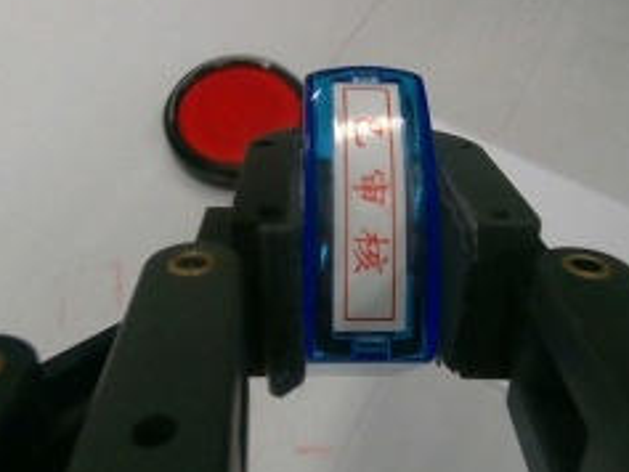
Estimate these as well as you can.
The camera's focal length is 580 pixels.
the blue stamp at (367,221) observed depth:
3.9in.
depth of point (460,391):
8.7in.
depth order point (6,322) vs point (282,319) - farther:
Point (6,322).
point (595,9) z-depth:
12.7in.
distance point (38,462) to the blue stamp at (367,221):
2.4in.
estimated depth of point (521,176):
10.5in.
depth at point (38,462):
2.5in.
